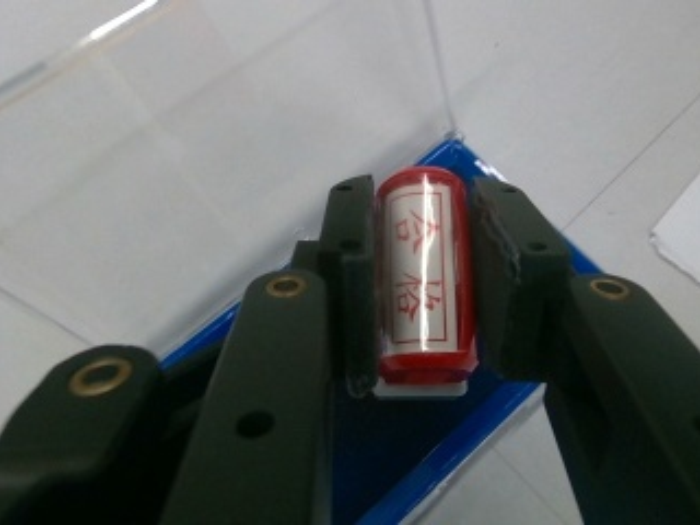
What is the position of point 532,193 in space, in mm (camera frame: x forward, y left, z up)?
(178, -71, 27)

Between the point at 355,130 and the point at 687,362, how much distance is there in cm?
15.9

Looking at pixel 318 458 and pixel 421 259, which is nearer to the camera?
pixel 318 458

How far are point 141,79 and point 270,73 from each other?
2.27 inches

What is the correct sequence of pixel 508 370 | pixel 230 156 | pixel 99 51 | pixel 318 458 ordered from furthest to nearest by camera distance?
pixel 99 51 > pixel 230 156 > pixel 508 370 > pixel 318 458

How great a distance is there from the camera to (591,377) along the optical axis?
2.60 inches

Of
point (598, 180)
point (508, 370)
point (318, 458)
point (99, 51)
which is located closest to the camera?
point (318, 458)

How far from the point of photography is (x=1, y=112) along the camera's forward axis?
0.217 meters

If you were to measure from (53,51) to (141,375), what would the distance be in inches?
8.91

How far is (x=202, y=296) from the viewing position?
0.583 ft

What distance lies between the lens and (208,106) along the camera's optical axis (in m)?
0.208

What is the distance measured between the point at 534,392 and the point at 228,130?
0.157 meters

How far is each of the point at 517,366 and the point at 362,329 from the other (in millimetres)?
30

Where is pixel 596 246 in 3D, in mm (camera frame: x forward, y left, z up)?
(168, -91, 6)

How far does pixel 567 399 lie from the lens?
7.6cm

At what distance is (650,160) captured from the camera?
178 millimetres

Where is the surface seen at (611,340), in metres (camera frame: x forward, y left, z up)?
(0.064, -0.037, -0.011)

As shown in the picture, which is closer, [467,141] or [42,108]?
[467,141]

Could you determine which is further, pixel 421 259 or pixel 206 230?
pixel 206 230

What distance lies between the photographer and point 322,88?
20.6cm

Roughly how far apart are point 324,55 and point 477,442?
0.561 feet

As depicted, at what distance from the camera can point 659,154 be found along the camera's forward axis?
0.178 meters

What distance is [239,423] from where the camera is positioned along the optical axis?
55 millimetres
